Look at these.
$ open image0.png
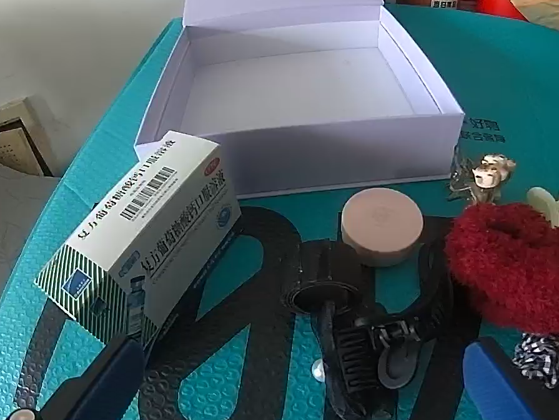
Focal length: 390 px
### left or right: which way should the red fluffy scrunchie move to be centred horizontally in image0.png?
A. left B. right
A.

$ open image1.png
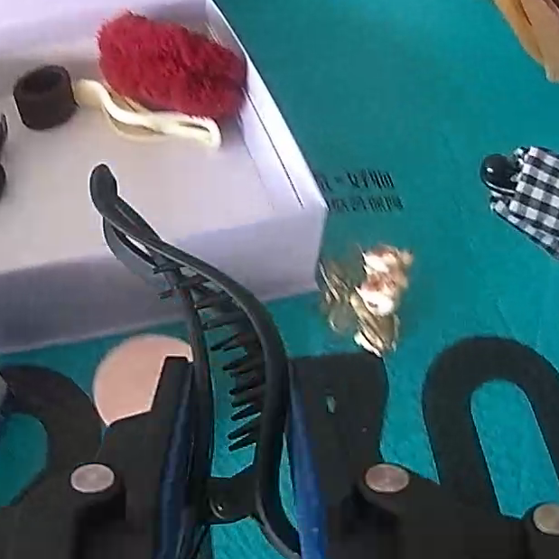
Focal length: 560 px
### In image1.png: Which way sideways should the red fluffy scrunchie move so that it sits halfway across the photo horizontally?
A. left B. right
B.

